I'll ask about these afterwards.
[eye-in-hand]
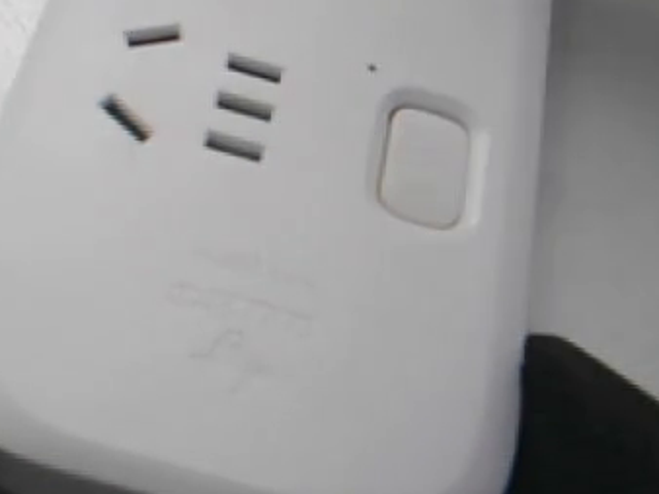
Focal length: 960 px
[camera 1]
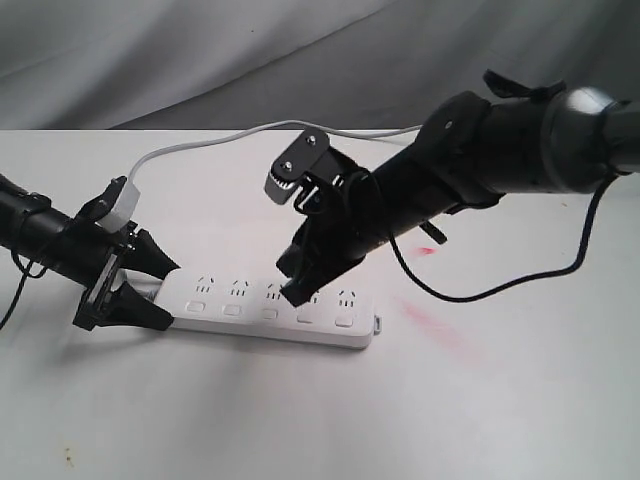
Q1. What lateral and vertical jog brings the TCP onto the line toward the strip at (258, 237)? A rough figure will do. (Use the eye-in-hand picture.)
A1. 0.00 meters to the right and 0.03 meters up

